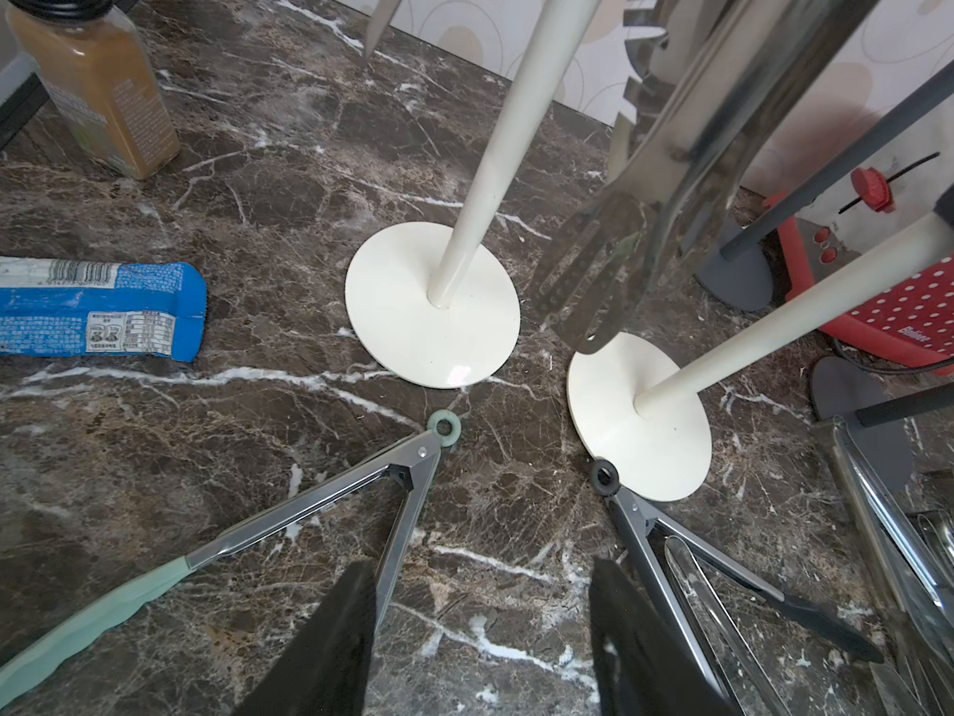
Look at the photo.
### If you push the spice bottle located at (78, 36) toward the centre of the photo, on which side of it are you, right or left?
left

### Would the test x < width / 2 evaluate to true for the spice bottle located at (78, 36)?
yes

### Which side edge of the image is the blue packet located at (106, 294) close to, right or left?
left

